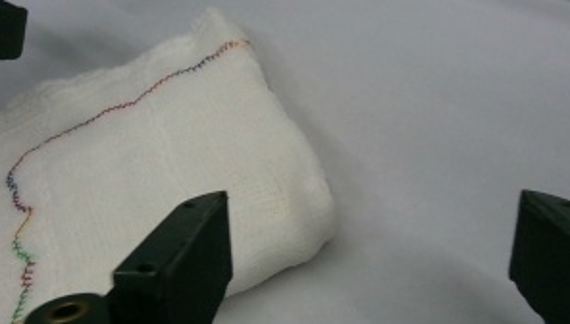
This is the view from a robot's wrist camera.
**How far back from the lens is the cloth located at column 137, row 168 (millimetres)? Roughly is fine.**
165 millimetres

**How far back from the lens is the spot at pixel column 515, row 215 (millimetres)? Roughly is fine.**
127 millimetres

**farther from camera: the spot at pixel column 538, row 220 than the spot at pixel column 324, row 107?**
no

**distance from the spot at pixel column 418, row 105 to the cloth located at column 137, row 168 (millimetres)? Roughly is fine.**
112 millimetres

